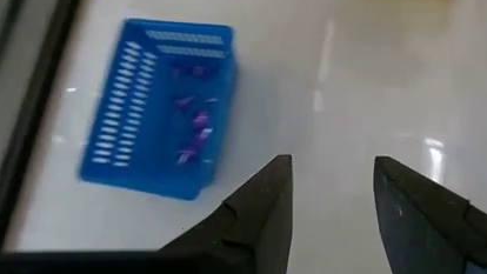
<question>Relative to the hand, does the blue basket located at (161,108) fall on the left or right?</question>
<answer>left</answer>
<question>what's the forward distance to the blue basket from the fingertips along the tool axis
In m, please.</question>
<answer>0.266</answer>
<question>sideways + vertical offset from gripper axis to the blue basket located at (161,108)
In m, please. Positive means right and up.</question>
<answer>-0.152, -0.079</answer>
